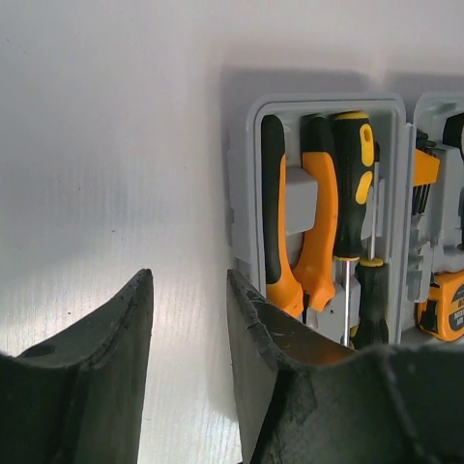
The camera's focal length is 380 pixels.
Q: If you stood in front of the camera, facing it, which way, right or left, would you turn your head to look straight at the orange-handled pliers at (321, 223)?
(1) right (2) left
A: (2) left
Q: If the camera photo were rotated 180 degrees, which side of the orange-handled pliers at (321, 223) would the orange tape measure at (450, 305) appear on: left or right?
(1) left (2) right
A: (1) left
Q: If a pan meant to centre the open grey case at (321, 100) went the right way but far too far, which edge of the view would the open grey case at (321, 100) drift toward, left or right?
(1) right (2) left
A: (2) left
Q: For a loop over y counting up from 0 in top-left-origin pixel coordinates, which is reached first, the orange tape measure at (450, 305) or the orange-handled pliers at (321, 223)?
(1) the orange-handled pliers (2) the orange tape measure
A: (1) the orange-handled pliers
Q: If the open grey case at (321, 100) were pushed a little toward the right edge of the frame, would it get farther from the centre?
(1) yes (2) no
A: (1) yes
